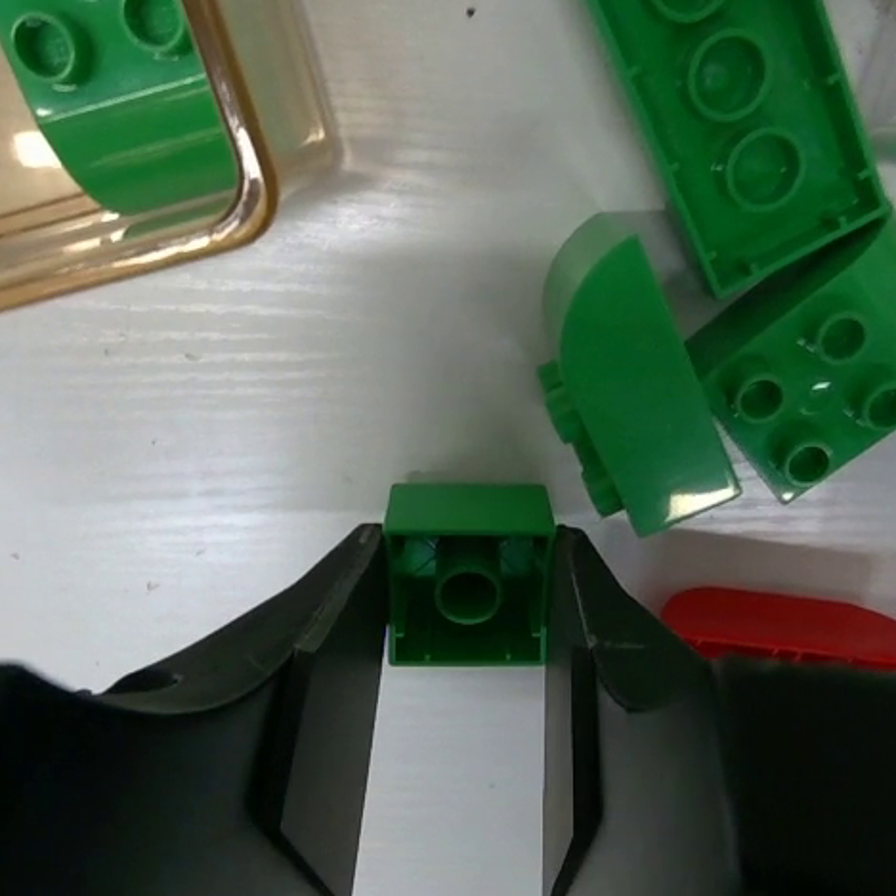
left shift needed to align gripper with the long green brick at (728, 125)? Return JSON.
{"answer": false}

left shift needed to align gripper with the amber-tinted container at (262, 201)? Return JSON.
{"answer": true}

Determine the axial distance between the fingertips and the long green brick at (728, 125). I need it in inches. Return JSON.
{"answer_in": 1.5}

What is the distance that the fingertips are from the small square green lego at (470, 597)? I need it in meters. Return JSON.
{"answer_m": 0.011}

